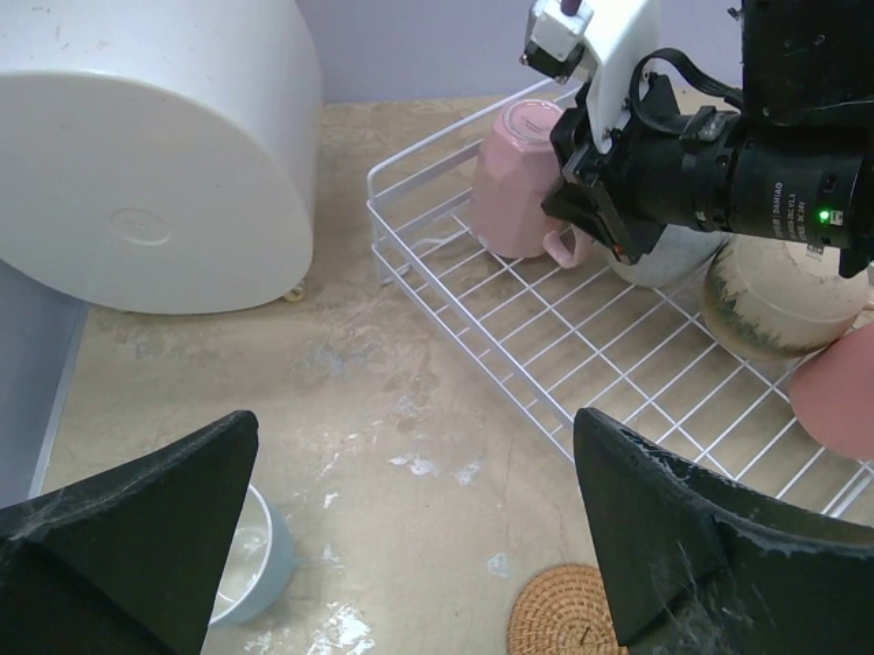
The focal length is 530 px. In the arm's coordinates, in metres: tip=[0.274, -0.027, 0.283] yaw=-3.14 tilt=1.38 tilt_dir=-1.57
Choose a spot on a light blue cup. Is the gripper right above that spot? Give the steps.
Light blue cup: at (268, 566)
Spot straight below the gripper: (426, 565)
Offset right in the picture ≈ -0.094 m
Offset up in the picture ≈ -0.010 m
Picture right, in the arm's axes = (cos(yaw), sin(yaw)) = (cos(-3.14), sin(-3.14)) = (-1.000, -0.002)
Picture up, in the arm's axes = (-sin(yaw), cos(yaw)) = (0.002, -1.000)
Move = offset right × picture right + offset up × picture up = -0.094 × (-1.000, -0.002) + (-0.010) × (0.002, -1.000) = (0.094, 0.010) m
New position = tip + move = (0.274, -0.027) + (0.094, 0.010) = (0.368, -0.017) m
Length of the move = √(0.094² + 0.010²) = 0.095 m
Lined up (within 0.02 m)? 0.095 ≥ 0.02, so no
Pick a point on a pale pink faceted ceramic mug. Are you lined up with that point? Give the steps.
Pale pink faceted ceramic mug: at (516, 164)
Spot straight below the gripper: (426, 565)
Offset right in the picture ≈ 0.063 m
Offset up in the picture ≈ 0.249 m
Picture right, in the arm's axes = (cos(yaw), sin(yaw)) = (cos(-3.14), sin(-3.14)) = (-1.000, -0.002)
Picture up, in the arm's axes = (-sin(yaw), cos(yaw)) = (0.002, -1.000)
Move = offset right × picture right + offset up × picture up = 0.063 × (-1.000, -0.002) + 0.249 × (0.002, -1.000) = (-0.063, -0.249) m
New position = tip + move = (0.274, -0.027) + (-0.063, -0.249) = (0.211, -0.276) m
Length of the move = √((-0.063)² + (-0.249)²) = 0.257 m
Lined up (within 0.02 m)? 0.257 ≥ 0.02, so no
